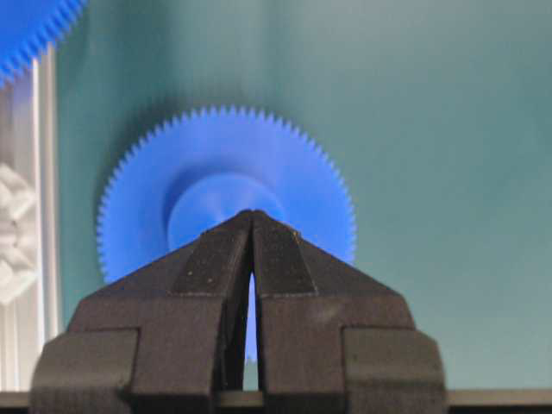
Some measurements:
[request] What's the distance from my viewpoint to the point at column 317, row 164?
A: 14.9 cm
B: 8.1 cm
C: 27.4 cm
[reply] C
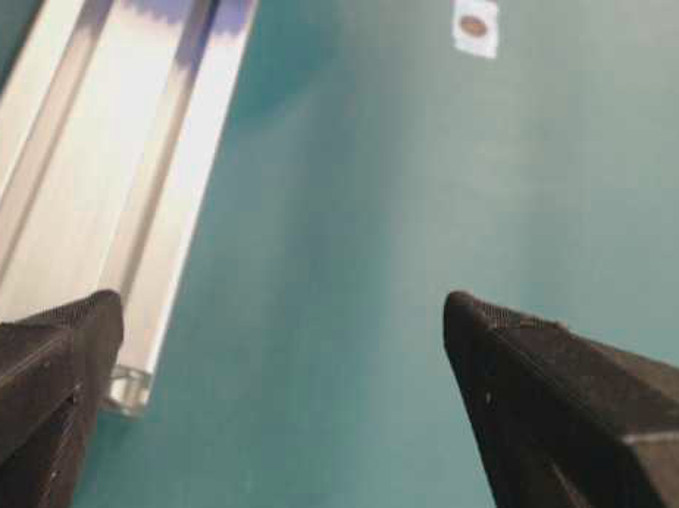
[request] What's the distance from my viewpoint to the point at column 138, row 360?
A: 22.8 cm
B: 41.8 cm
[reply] A
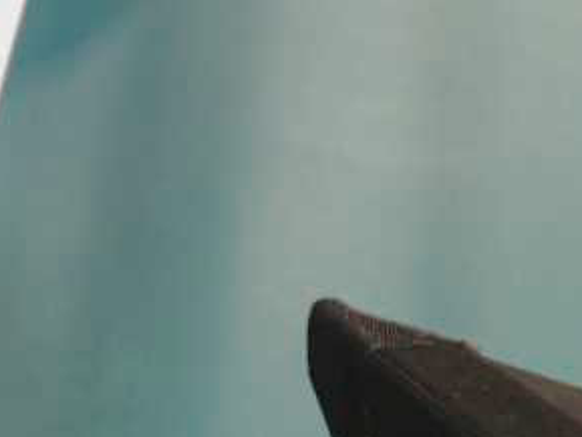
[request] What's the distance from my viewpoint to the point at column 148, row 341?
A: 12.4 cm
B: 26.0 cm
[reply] B
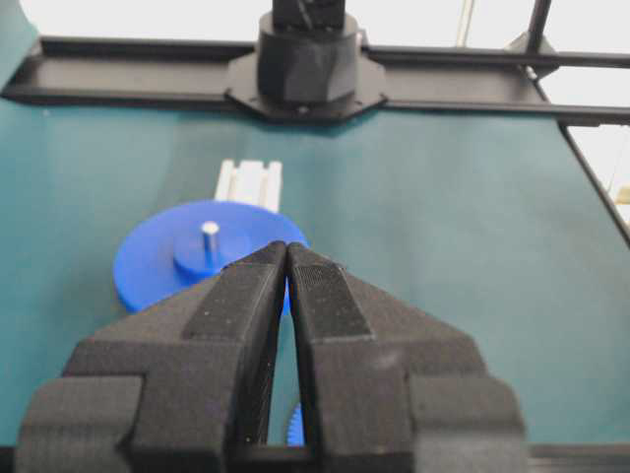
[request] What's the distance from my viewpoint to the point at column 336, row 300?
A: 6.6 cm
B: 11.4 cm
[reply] B
